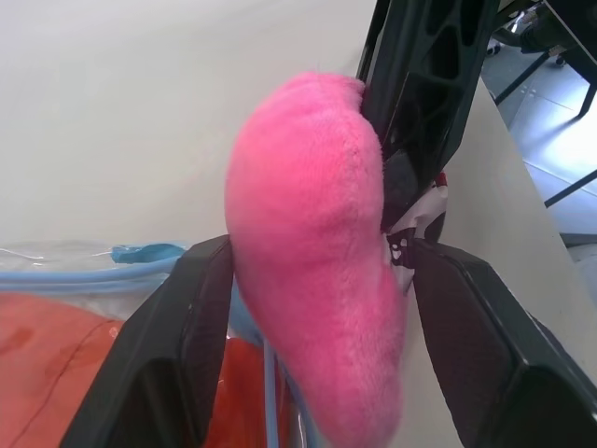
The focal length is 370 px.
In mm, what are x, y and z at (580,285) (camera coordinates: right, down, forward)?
(138, 29, 178)

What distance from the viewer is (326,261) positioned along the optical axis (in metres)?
0.078

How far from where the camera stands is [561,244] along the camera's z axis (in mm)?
191

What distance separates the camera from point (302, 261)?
0.261ft

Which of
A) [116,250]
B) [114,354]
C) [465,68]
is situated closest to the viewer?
[114,354]

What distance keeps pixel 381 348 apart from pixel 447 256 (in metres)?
0.025

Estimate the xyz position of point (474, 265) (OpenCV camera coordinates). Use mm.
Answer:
(36, 8, 76)

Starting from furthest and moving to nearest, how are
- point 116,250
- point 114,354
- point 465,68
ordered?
point 116,250
point 465,68
point 114,354

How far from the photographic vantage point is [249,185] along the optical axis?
0.279ft

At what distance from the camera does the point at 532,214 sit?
20.2cm

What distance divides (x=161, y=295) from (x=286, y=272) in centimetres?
2.7

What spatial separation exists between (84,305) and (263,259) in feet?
0.359

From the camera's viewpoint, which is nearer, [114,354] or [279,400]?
[114,354]

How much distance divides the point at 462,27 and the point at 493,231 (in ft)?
0.436

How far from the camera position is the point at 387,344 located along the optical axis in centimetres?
8.1

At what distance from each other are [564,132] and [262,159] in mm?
1383

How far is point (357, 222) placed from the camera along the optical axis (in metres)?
0.075

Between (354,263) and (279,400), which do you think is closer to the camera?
(354,263)

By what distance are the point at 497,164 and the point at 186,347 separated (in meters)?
0.222

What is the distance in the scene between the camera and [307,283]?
81mm

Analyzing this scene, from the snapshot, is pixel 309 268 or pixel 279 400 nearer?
pixel 309 268

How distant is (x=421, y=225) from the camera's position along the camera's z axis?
104mm

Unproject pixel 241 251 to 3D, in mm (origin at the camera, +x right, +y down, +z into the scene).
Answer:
(-14, 6, 91)
